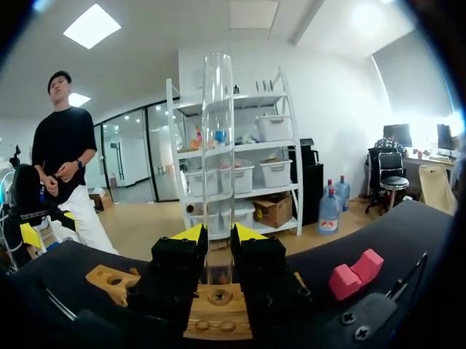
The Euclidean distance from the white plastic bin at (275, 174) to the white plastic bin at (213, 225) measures 1302 millimeters.
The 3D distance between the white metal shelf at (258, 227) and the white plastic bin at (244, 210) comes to 245 millimeters.
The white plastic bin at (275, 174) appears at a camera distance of 1317 millimeters.
